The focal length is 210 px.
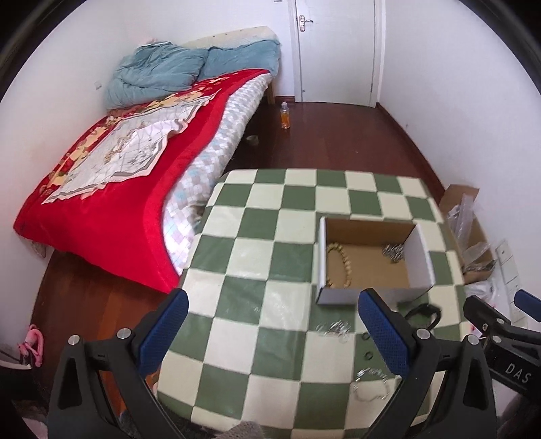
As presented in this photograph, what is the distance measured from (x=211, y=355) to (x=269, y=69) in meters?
1.987

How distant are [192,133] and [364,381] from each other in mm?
826

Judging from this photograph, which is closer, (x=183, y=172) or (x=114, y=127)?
(x=183, y=172)

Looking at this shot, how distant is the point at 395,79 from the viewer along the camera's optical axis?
1.302 meters

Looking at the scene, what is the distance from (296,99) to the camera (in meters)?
2.002

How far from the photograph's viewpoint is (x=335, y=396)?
21.6 cm

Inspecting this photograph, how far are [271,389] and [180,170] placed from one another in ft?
1.734

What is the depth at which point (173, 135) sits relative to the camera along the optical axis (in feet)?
2.081

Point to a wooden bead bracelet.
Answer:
(342, 263)

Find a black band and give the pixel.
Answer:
(423,312)

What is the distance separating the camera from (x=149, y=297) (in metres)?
0.785

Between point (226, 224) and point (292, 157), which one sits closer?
point (226, 224)

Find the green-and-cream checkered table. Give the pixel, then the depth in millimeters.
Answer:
(257, 243), 391 millimeters

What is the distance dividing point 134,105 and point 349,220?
200.5 cm

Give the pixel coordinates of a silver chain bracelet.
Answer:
(370, 385)

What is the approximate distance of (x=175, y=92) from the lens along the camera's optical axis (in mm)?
1305

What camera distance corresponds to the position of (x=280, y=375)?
0.809 ft

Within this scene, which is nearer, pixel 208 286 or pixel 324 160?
pixel 208 286

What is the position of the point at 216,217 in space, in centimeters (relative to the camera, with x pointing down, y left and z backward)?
(-2.4, 12.1, -43.8)

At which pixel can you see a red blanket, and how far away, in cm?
[112, 189], 45.9 cm

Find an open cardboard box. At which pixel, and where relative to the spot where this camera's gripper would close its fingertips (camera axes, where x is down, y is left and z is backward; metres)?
(419, 263), offset (0.023, -0.246, -0.148)

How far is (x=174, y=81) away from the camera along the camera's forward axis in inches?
49.34

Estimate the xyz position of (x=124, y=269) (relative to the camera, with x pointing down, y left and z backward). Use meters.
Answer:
(0.138, 0.504, -0.570)
